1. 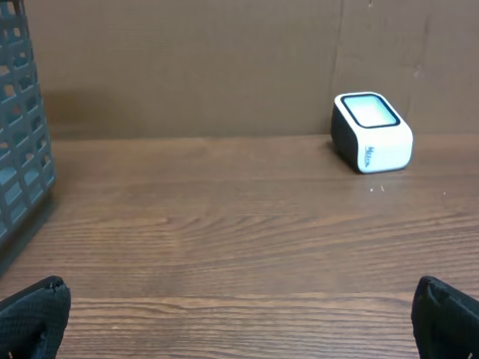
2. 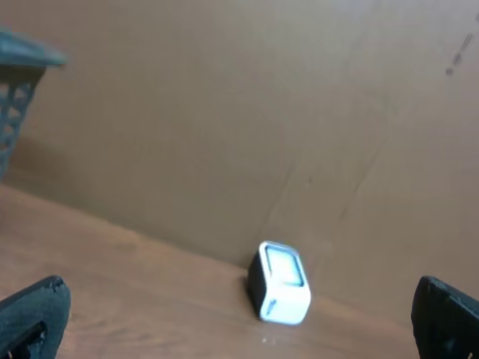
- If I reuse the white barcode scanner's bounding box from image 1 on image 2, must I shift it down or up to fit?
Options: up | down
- down
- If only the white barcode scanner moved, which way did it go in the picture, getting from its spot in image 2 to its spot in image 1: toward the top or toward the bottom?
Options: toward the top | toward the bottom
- toward the top
